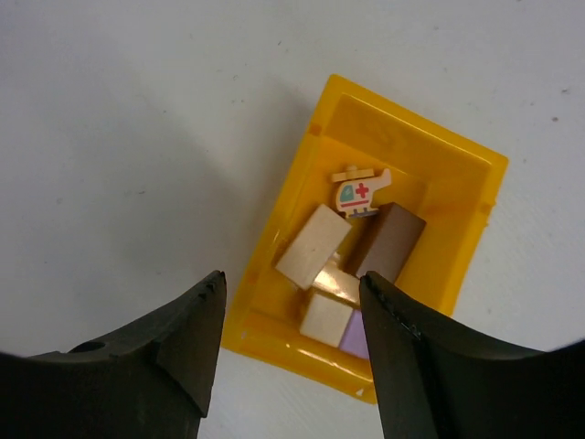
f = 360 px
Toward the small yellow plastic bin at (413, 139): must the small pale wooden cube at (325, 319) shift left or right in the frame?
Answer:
Right
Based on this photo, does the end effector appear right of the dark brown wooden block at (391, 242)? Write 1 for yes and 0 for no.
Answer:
0
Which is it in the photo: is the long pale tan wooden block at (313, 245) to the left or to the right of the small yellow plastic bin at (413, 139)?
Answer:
Left
